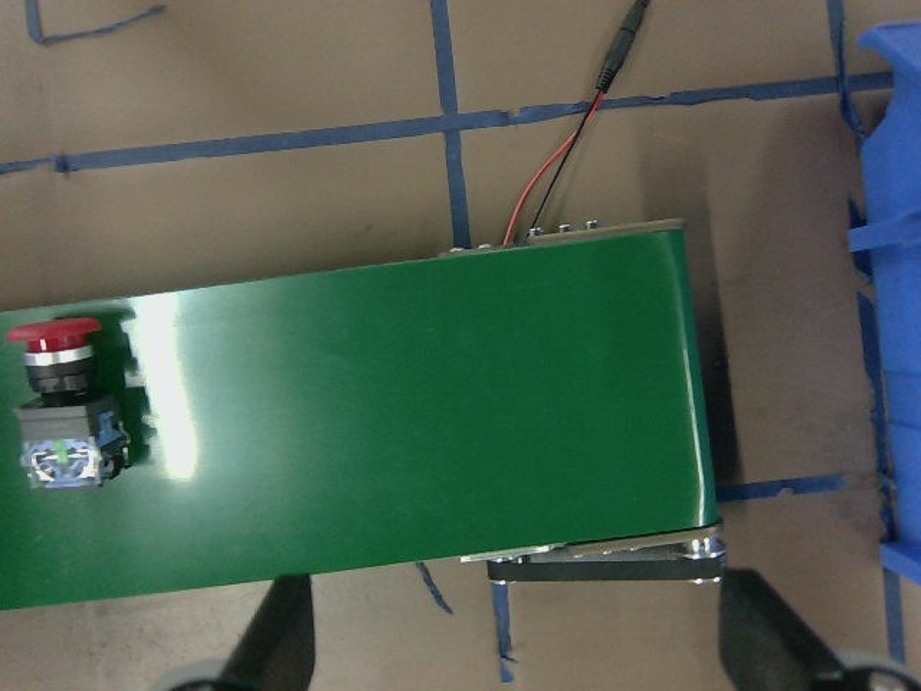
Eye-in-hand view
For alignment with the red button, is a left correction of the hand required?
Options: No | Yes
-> Yes
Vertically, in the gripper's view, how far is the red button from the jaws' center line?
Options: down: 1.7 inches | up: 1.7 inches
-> up: 1.7 inches
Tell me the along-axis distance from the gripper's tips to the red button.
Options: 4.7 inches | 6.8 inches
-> 6.8 inches
